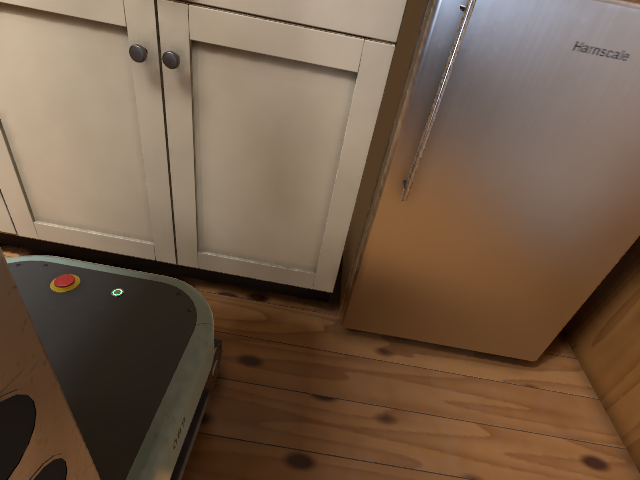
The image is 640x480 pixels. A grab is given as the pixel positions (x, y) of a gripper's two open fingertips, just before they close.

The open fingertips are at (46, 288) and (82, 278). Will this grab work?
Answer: Yes

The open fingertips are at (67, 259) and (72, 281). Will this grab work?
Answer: No

